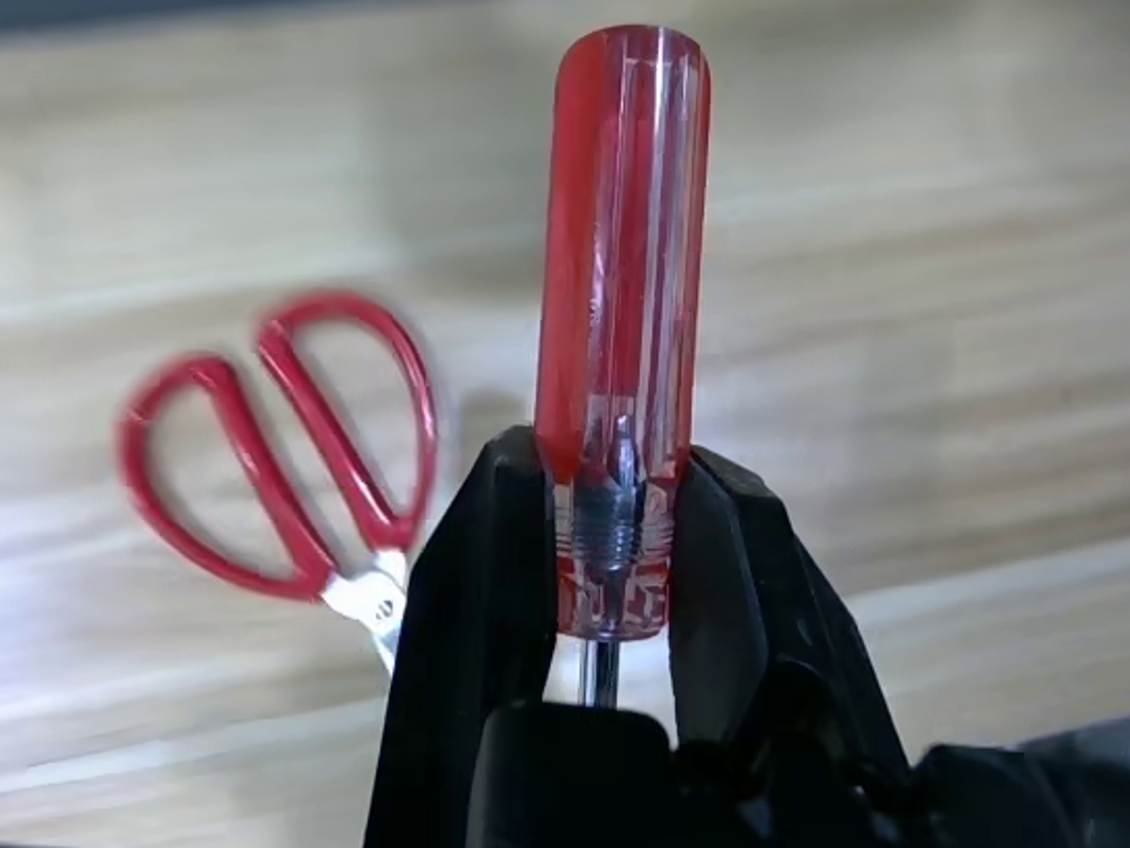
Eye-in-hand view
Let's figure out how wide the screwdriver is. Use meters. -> 0.024
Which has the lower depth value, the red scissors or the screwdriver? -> screwdriver
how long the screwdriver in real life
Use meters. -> 0.093
